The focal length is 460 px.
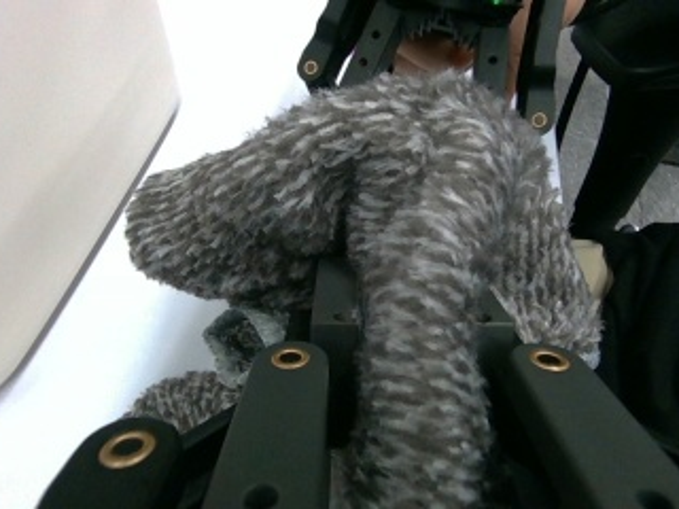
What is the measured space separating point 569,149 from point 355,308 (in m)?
1.298

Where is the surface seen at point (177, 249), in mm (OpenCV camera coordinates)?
(-33, -1, 94)

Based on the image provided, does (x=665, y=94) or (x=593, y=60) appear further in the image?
(x=665, y=94)

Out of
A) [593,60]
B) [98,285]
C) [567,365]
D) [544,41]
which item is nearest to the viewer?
[567,365]

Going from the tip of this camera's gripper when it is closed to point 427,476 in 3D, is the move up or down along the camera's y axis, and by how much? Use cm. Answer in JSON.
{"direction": "down", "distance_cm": 2.4}

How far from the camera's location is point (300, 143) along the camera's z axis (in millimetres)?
84

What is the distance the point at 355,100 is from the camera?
86 mm

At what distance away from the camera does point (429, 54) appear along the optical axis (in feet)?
0.621

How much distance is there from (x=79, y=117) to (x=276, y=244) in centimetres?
19.0

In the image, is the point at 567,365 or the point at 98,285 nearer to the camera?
the point at 567,365

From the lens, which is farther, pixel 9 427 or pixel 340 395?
pixel 9 427

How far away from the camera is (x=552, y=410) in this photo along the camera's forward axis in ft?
0.195

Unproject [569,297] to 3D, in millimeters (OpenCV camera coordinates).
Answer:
(48, 9, 93)

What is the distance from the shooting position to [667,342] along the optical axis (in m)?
0.311

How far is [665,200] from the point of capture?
113.5cm

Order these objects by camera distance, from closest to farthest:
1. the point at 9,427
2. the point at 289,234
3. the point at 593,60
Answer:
the point at 289,234, the point at 9,427, the point at 593,60

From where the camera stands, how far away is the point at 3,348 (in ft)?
0.709

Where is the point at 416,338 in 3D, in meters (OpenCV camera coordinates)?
(0.012, 0.013, 0.071)

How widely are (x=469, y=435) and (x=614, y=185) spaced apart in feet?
1.701

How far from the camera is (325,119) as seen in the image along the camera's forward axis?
0.085 meters

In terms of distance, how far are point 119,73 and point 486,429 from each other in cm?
26.2

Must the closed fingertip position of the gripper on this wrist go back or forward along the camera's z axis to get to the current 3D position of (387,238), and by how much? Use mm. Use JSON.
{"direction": "back", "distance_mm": 34}

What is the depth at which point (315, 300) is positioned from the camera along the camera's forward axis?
0.278 ft

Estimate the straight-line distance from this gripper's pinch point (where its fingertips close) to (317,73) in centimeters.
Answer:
9.5

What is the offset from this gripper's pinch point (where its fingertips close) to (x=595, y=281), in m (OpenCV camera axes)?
(0.206, 0.015, 0.273)

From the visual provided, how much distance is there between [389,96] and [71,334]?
0.232 meters
